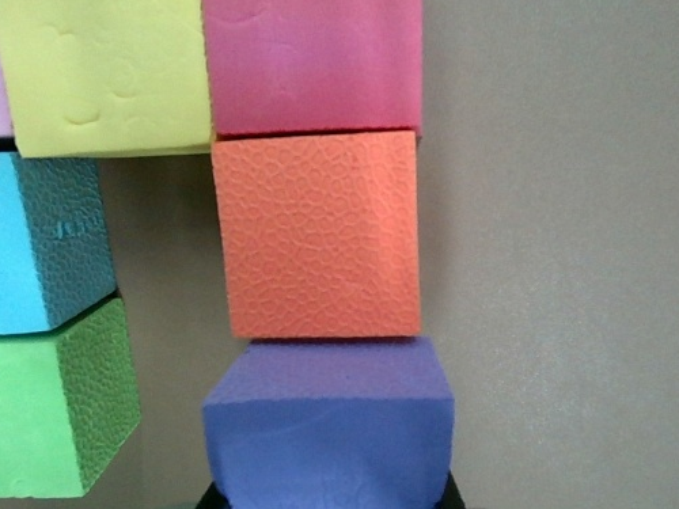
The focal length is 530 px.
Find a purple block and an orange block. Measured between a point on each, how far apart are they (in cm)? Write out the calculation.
Purple block: at (330, 435), depth ≈ 12.0 cm
Orange block: at (318, 208), depth ≈ 15.1 cm
Offset across the image ≈ 5.7 cm
Depth offset = 15.1 − 12.0 = 3.1 cm
Total distance = √(offset across the image² + depth offset²) = √(5.7² + 3.1²) = 6.5 cm
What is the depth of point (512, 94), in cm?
19.5
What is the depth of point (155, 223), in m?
0.22
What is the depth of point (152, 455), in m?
0.25
